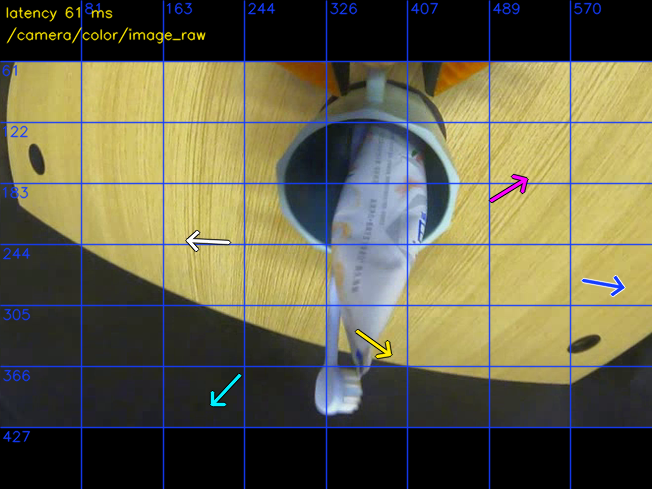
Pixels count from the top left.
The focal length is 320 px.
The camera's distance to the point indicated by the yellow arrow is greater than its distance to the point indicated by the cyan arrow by 12.4 cm.
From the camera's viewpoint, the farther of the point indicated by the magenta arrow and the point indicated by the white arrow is the point indicated by the white arrow.
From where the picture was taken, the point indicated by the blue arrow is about 25.9 cm away.
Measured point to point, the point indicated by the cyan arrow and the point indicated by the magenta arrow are 41.1 cm apart.
